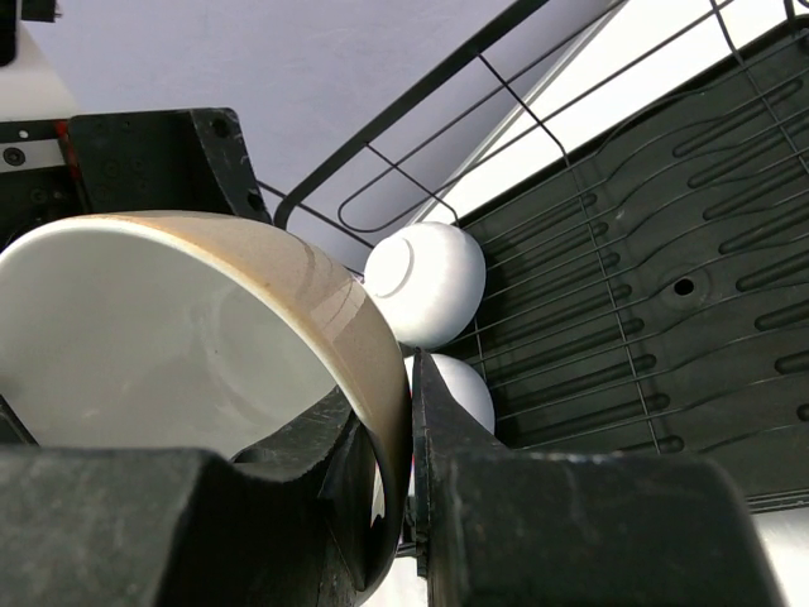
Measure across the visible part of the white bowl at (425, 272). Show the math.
Real size: about 10.4 cm
Edge pixels: (398, 230), (462, 330)
Size in pixels = sqrt((462 - 398)^2 + (330 - 230)^2) = 119 px
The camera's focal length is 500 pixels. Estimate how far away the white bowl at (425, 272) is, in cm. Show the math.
Depth = focal length * real size / size in pixels = 500 * 10.4 / 119 = 43.7 cm
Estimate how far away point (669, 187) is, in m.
0.38
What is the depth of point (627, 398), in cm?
35.6
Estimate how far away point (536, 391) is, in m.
0.41
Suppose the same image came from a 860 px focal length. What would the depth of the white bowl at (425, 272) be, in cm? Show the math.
Depth = focal length * real size / size in pixels = 860 * 10.4 / 119 = 75.2 cm
